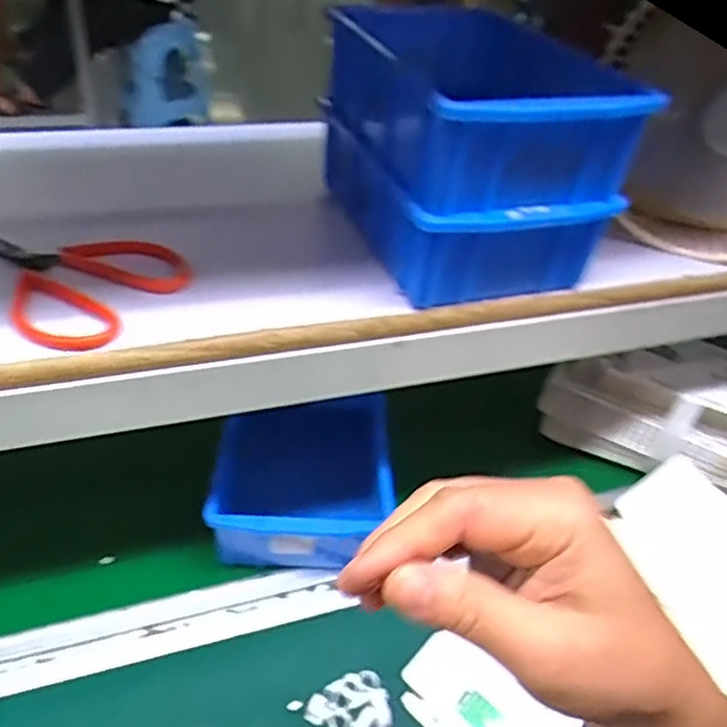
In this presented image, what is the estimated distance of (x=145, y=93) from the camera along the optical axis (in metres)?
2.657

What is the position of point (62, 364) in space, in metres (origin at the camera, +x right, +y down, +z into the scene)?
(-0.152, 0.000, 0.337)

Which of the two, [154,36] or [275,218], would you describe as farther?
[154,36]

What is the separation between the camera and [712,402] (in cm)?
57.9

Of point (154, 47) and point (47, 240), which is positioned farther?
point (154, 47)

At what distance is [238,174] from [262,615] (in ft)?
1.091

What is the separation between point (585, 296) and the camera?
1.382 feet

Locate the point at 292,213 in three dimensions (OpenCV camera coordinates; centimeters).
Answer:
(-5.5, -11.6, 51.9)

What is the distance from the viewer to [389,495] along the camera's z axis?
1.641 feet

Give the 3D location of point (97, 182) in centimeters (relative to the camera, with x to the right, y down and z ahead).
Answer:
(-21.6, -14.6, 53.9)

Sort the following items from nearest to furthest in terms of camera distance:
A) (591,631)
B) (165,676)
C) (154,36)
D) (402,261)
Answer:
(591,631)
(402,261)
(165,676)
(154,36)

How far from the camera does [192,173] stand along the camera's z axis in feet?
1.742

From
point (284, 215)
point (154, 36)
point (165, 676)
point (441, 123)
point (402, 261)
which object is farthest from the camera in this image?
point (154, 36)

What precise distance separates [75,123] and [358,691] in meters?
2.553

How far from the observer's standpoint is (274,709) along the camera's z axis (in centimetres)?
43.0

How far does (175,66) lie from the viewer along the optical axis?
8.686 feet

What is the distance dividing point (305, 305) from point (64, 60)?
7.975ft

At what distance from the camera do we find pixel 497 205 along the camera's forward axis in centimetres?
35.8

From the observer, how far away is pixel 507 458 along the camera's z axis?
0.678 metres

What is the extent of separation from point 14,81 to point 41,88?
0.570 ft

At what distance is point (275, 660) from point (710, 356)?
460 millimetres

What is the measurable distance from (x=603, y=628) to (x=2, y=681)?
396mm

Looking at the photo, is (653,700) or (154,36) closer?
(653,700)
